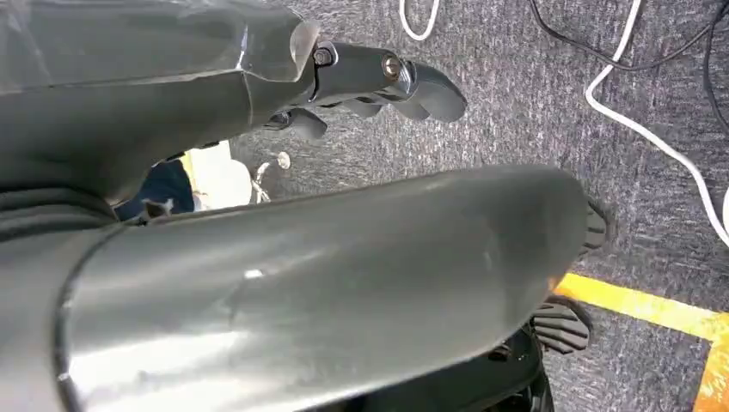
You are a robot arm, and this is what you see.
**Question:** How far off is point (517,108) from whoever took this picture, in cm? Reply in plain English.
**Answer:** Roughly 56.7 cm from the viewpoint.

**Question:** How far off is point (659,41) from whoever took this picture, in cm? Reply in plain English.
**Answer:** Roughly 43.5 cm from the viewpoint.

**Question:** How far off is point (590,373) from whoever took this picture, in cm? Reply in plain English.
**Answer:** Roughly 60.4 cm from the viewpoint.

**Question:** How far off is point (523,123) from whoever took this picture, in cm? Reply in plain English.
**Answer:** Roughly 56.7 cm from the viewpoint.

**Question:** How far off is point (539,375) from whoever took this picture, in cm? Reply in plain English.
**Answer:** Roughly 25.3 cm from the viewpoint.

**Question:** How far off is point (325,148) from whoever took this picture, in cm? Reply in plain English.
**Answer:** Roughly 86.9 cm from the viewpoint.

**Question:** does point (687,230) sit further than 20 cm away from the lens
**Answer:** Yes.

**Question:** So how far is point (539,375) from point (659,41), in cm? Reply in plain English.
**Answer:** I'd say 43.0 cm.

